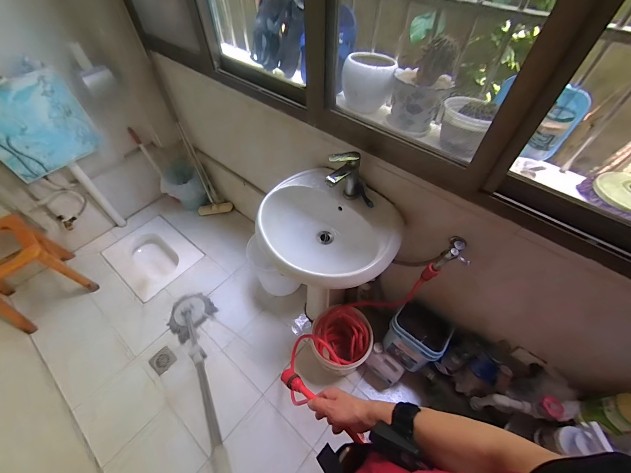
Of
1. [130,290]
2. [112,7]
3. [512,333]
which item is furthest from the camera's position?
[130,290]

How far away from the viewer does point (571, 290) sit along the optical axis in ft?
2.219

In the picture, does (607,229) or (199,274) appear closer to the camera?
(607,229)

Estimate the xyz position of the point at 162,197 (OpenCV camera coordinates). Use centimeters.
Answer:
(-107.0, -27.5, 195.6)

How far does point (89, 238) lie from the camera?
1.664m

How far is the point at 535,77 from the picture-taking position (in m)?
0.484

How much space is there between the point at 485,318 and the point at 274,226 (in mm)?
780

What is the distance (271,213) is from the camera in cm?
88.9

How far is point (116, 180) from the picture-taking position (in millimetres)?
1650

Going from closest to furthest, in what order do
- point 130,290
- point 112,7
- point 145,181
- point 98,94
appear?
point 112,7
point 98,94
point 130,290
point 145,181

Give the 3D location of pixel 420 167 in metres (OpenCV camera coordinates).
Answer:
(0.289, -0.191, 0.772)

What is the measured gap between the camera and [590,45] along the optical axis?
419 mm

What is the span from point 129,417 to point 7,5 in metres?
1.648

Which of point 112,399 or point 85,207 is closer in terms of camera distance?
point 112,399

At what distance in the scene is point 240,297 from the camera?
150.9cm

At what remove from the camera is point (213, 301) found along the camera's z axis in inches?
58.47

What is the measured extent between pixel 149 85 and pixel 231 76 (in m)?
0.591

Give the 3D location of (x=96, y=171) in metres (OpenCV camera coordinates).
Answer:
(-1.192, -0.354, 1.522)

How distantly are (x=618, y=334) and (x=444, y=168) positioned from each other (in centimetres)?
57.4

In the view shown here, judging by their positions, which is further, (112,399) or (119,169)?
(119,169)

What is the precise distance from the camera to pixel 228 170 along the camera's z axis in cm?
156.3

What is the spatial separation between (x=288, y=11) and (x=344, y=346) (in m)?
1.349

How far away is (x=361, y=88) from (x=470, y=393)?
1111 mm
